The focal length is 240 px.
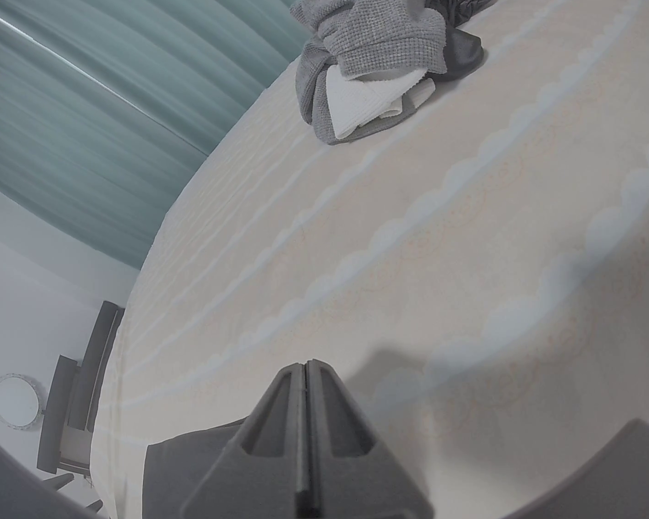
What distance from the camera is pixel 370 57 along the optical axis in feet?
0.46

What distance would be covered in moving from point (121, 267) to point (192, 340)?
8.360 ft

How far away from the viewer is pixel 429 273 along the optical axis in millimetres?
117

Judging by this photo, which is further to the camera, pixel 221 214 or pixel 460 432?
pixel 221 214

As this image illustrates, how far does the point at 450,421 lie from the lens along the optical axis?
8.2 cm

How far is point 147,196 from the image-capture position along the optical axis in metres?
1.53

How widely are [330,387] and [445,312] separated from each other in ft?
0.21

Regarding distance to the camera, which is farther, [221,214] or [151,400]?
[221,214]

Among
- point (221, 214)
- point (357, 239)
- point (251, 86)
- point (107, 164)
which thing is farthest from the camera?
point (107, 164)

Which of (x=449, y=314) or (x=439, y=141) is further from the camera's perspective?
(x=439, y=141)

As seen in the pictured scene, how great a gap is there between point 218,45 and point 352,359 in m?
1.53

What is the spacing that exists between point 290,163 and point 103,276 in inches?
101.72

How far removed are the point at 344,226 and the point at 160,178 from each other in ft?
6.03

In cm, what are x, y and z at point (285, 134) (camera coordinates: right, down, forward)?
(-6.2, -20.5, 35.7)

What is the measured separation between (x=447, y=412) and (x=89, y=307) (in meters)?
2.82

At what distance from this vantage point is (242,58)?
984mm

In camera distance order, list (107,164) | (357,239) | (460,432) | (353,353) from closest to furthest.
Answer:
(460,432) → (353,353) → (357,239) → (107,164)

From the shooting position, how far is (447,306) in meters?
0.10

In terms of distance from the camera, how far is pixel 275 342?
0.552ft

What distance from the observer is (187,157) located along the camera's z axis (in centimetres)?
136.0

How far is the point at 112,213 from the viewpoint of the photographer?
1556 millimetres

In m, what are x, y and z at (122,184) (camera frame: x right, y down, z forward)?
(-1.545, -0.558, 1.392)

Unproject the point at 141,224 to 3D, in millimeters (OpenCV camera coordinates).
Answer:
(-1593, -288, 1708)
